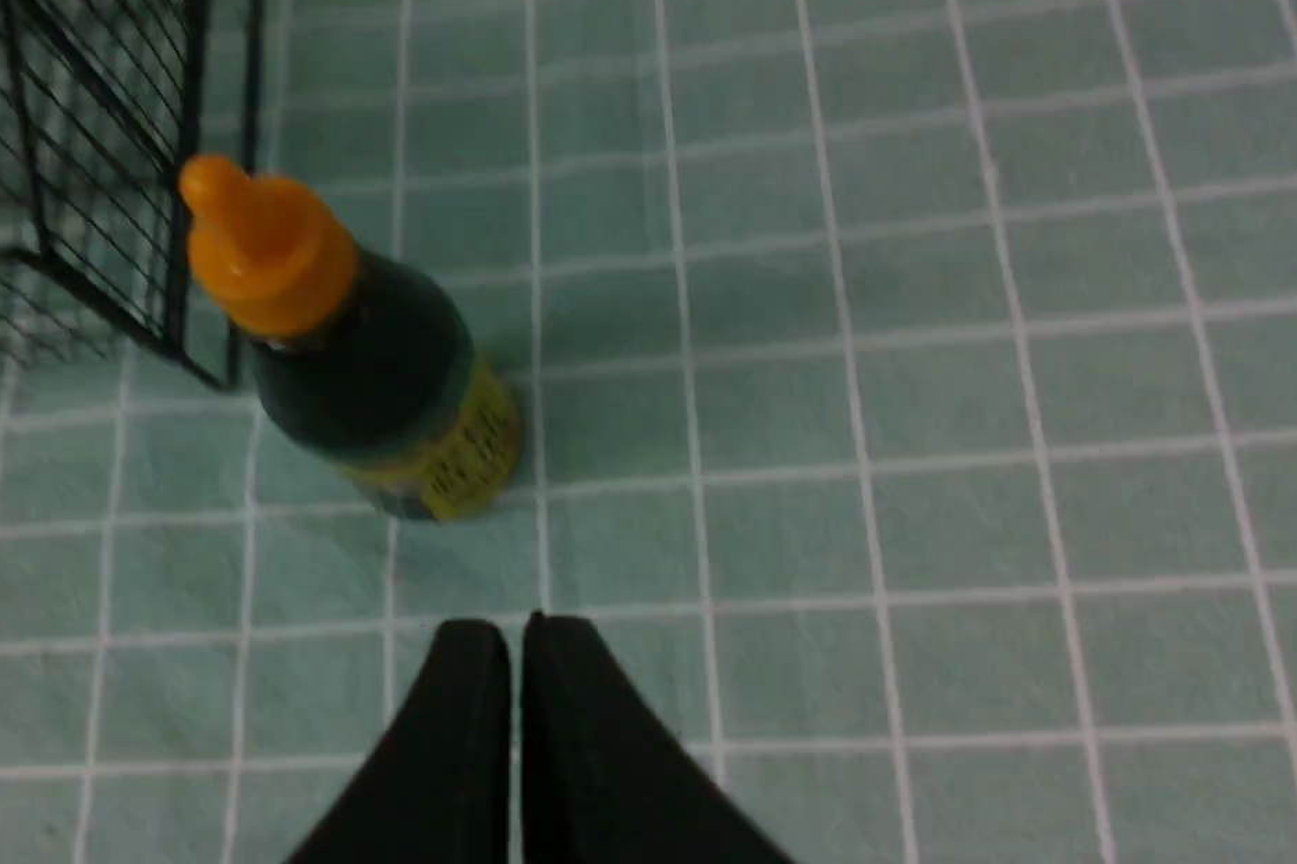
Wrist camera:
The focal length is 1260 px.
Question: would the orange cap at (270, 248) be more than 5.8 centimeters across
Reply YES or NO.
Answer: NO

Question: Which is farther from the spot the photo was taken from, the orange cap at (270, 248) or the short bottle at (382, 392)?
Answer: short bottle

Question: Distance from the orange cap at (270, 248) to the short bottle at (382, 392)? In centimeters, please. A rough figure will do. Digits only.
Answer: 6

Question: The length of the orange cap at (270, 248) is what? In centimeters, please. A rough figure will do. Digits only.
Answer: 5

